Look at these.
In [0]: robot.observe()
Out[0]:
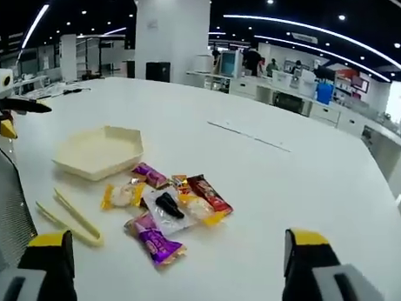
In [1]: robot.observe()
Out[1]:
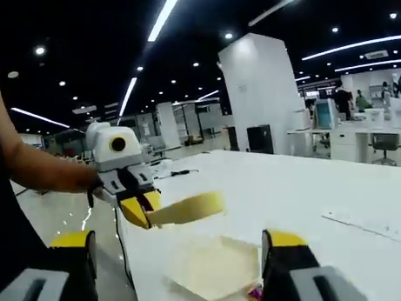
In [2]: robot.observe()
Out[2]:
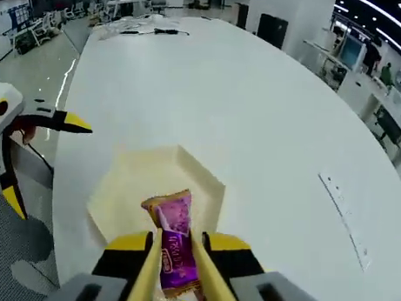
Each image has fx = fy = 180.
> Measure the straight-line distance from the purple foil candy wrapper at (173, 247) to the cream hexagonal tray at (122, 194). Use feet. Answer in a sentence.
The purple foil candy wrapper at (173, 247) and the cream hexagonal tray at (122, 194) are 0.7 ft apart.
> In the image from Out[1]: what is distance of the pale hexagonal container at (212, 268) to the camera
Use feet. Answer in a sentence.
The distance from the camera to the pale hexagonal container at (212, 268) is 1.3 ft.
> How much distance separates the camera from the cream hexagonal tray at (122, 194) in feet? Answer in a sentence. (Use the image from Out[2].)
The z-distance from the camera to the cream hexagonal tray at (122, 194) is 0.9 ft.
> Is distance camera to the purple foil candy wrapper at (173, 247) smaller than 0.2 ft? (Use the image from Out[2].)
no
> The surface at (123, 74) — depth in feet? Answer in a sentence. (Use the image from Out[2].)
In camera coordinates, the surface at (123, 74) has a depth of 1.8 ft.
